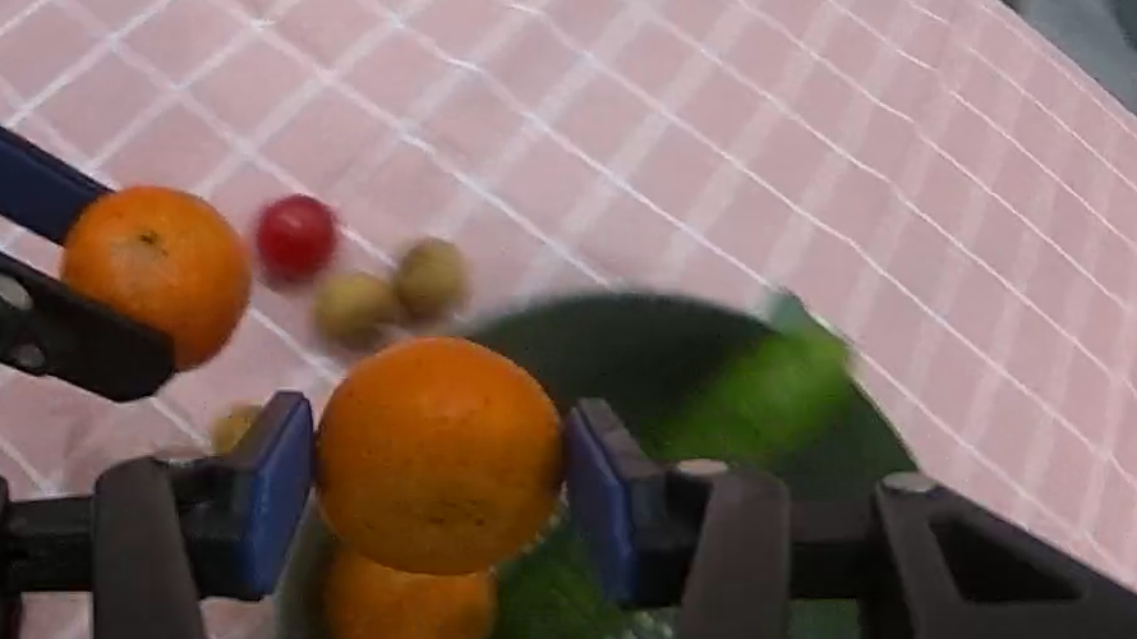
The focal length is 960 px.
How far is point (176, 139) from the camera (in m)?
0.349
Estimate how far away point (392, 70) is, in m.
0.384
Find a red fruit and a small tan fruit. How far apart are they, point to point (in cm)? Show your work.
Red fruit: at (297, 230), depth: about 31.5 cm
Small tan fruit: at (431, 283), depth: about 31.6 cm
Gap in the image plane: about 4.8 cm
Depth gap = 31.6 - 31.5 = 0.1 cm
Straight-line distance = sqrt(gap in the image plane^2 + depth gap^2) = sqrt(4.8^2 + 0.1^2) = 4.8 cm
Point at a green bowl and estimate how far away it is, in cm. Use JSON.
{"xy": [644, 352], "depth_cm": 26.6}
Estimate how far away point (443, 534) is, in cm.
13.4
